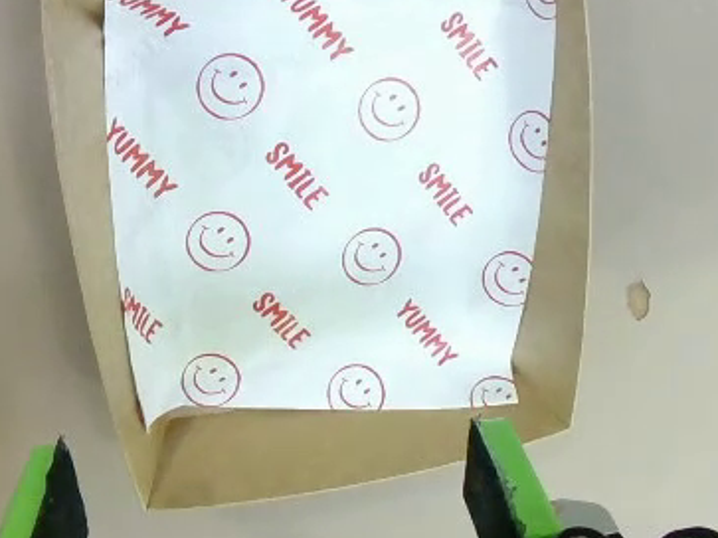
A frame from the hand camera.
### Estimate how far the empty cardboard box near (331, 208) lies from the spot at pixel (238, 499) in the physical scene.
About 8.7 cm.

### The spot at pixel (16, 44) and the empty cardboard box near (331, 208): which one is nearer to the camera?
Closer: the spot at pixel (16, 44)

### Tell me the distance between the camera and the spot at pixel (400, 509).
Approximately 25.4 cm.

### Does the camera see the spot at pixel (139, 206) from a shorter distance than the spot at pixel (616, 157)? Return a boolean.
true

